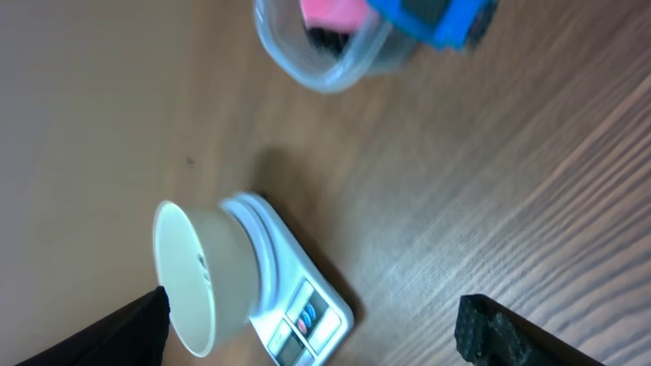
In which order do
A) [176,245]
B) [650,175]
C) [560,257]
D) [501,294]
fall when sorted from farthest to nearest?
[176,245] > [501,294] > [560,257] > [650,175]

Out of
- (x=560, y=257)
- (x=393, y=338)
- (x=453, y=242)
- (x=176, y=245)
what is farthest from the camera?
(x=176, y=245)

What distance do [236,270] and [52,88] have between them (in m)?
0.391

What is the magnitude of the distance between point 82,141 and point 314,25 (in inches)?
19.47

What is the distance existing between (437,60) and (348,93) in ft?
0.275

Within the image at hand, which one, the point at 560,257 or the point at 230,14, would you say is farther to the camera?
the point at 230,14

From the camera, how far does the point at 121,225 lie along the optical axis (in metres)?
0.701

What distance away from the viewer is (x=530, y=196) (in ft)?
0.657

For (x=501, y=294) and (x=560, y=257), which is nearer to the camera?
(x=560, y=257)

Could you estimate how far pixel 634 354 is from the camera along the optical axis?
175 millimetres

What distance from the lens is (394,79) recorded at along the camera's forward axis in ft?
0.850

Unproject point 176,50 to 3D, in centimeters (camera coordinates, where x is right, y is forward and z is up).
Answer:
(-23.5, 53.4, 21.0)

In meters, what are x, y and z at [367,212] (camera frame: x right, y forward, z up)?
(0.036, 0.295, -0.025)

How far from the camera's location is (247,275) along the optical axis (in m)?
0.340

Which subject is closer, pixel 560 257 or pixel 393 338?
pixel 560 257

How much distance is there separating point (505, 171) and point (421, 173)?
0.191 ft

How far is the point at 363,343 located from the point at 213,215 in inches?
7.64

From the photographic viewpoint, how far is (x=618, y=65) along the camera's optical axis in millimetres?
165

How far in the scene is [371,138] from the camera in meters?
0.282

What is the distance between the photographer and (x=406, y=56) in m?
0.244

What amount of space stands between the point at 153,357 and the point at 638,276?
0.215 meters

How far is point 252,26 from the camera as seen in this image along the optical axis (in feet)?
1.275

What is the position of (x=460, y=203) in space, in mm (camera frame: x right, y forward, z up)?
(91, 232, -14)
